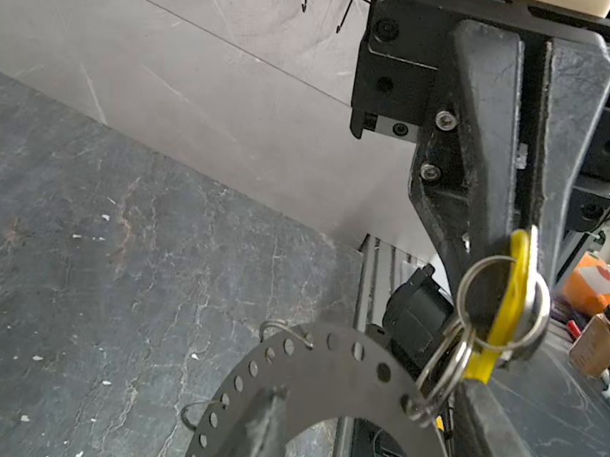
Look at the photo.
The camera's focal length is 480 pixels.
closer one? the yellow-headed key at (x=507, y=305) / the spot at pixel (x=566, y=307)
The yellow-headed key at (x=507, y=305)
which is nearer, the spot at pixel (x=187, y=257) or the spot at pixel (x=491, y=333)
The spot at pixel (x=491, y=333)
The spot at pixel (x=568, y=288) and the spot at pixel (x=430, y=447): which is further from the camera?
The spot at pixel (x=568, y=288)
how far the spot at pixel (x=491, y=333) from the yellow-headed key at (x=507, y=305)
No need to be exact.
7 millimeters
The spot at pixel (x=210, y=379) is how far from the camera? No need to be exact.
493 millimeters
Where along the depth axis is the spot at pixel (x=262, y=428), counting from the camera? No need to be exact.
90 millimeters
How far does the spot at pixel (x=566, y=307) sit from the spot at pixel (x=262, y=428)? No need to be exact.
914 millimeters
